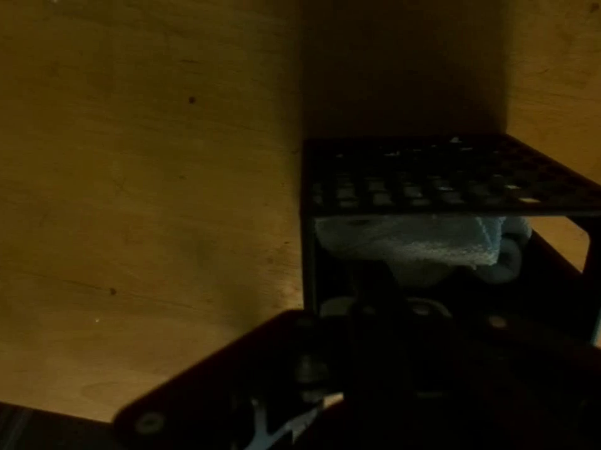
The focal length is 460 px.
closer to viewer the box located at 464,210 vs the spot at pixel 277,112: The box located at 464,210.
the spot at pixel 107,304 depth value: 37.3cm.
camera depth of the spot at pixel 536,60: 29.1cm.
